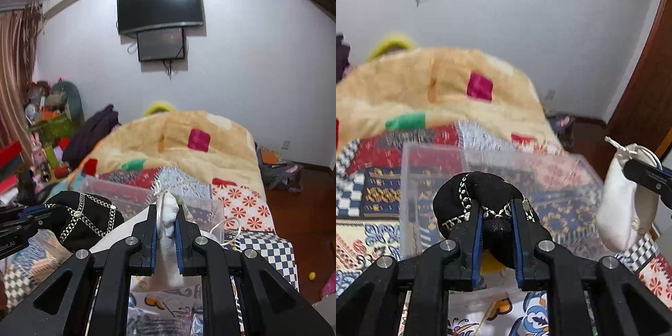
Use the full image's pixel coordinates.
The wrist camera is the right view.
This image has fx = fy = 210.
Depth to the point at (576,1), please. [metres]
1.138 metres

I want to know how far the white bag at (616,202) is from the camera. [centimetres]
14.5 centimetres

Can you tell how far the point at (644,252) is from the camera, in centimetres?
29.8 centimetres

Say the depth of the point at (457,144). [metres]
0.380 metres

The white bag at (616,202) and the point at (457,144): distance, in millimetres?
301 millimetres

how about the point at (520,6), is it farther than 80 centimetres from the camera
yes

